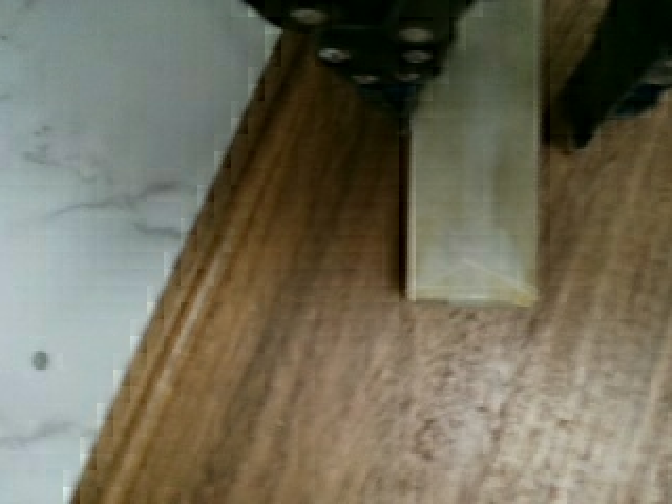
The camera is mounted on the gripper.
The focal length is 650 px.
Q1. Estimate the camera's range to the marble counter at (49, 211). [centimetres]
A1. Approximately 22.6 centimetres

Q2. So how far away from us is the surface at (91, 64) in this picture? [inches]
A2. Approximately 9.0 inches

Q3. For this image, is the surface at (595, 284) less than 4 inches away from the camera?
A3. No

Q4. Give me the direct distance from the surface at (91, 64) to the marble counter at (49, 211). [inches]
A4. Approximately 2.1 inches

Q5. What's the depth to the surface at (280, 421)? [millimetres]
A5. Approximately 196 millimetres

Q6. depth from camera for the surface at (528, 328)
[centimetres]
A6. Approximately 18.9 centimetres

